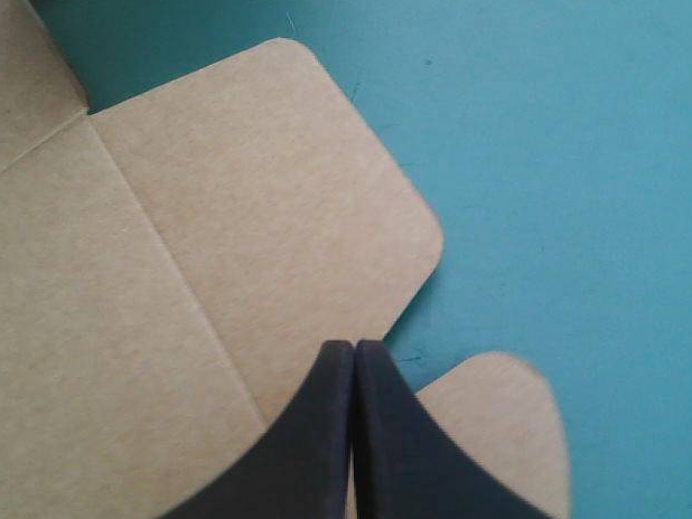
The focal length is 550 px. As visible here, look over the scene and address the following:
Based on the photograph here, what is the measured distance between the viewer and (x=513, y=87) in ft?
0.833

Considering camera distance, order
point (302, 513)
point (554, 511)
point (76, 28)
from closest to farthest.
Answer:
point (302, 513)
point (554, 511)
point (76, 28)

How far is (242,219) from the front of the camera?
0.783ft

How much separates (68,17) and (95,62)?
3.5cm

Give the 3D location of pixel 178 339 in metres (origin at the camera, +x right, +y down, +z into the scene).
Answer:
(-0.066, 0.031, 0.220)

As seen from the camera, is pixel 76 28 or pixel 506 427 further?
pixel 76 28

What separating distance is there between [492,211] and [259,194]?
0.335ft

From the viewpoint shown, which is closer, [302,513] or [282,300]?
[302,513]

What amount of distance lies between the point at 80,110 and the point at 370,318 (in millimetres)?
168

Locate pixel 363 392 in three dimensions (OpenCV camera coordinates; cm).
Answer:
(0.3, 2.3, 9.7)

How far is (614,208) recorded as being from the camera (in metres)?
0.234

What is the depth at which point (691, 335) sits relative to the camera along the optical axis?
218 mm

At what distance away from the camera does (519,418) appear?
21.6 centimetres

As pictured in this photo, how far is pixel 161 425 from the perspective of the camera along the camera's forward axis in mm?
209

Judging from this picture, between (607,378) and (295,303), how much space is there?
4.93 inches

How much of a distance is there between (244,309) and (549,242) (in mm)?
130

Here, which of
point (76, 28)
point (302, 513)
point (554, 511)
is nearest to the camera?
point (302, 513)

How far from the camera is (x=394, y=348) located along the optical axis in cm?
23.1

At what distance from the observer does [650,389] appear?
0.215 m

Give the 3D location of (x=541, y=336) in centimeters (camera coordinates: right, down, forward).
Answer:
(7.8, 3.1, 22.5)

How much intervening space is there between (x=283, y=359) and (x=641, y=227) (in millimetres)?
156

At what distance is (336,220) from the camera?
23.9 cm
